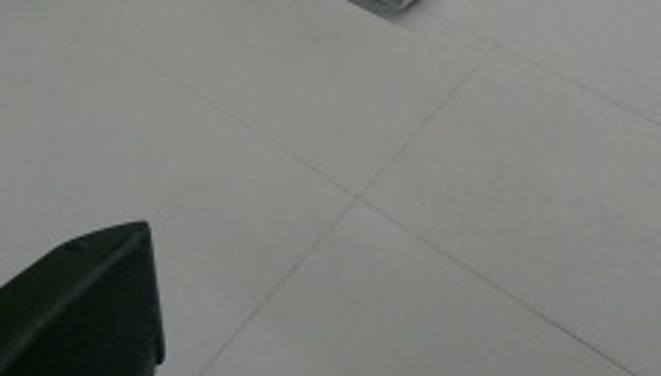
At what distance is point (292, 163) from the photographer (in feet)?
0.781

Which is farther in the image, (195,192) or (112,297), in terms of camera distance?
(195,192)

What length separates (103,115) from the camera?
0.868 ft

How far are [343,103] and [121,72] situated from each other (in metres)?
0.098

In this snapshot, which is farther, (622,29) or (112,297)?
(622,29)

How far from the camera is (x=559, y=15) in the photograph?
257mm

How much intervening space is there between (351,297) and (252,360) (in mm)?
38

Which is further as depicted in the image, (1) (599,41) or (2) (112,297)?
(1) (599,41)

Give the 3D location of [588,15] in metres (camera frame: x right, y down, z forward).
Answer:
(0.110, -0.074, 0.255)

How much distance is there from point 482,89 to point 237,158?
0.100 metres

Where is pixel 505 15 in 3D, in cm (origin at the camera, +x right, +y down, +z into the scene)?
(7.6, -7.4, 26.2)

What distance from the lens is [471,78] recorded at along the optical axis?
0.809ft

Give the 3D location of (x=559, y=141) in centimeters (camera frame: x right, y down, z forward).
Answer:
(8.7, -1.8, 22.5)

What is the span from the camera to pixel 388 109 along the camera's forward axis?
0.803 ft

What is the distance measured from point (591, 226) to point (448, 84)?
81 mm

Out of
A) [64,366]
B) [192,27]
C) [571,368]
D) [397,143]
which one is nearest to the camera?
[64,366]

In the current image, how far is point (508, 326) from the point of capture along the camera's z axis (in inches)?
7.54

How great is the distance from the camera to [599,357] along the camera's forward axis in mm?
182

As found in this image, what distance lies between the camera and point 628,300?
0.621ft

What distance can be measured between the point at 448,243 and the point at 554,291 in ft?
0.127

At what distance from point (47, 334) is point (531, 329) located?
156 mm

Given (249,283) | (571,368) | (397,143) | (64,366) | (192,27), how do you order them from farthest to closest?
(192,27), (397,143), (249,283), (571,368), (64,366)

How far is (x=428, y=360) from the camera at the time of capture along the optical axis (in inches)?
7.50
